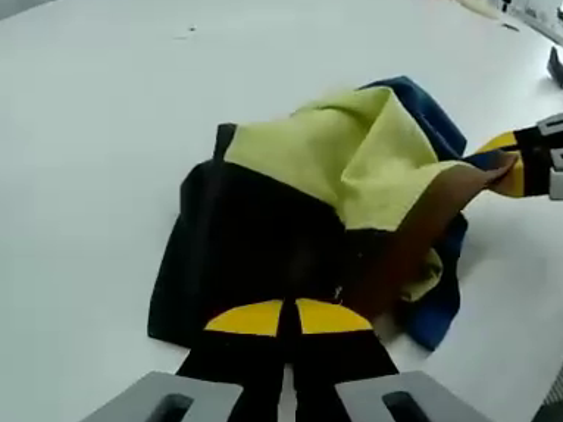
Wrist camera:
<question>Distance from camera to the point at [53, 61] minus distance to the white table at [66, 105]: what is it?</question>
<answer>about 62 millimeters</answer>
<question>What distance is there between the white table at [66, 105] and the crumpled garment at [346, 156]?</question>
<answer>about 308 millimeters</answer>
<question>For this image, determine the depth of the point at [133, 156].</question>
<answer>about 233 millimeters</answer>
<question>What's the distance from my viewpoint to the point at [440, 28]?</question>
<answer>about 578 millimeters</answer>
<question>Next, the distance between the point at [379, 328] and the point at [360, 128].</question>
<answer>about 115 millimeters</answer>
<question>Tell me the distance from the viewpoint to the crumpled garment at [346, 156].</question>
<answer>about 138 millimeters</answer>
<question>How far does the point at [97, 37] lie from the point of view of this shot?</question>
<answer>about 383 millimeters</answer>
